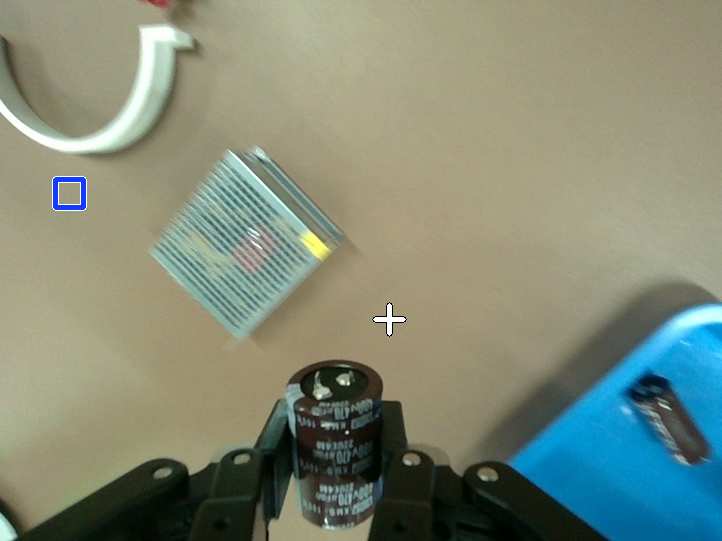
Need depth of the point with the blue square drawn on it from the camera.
387 millimetres

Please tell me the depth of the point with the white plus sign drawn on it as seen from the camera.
362 millimetres

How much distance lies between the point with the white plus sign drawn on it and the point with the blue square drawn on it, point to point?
306 millimetres

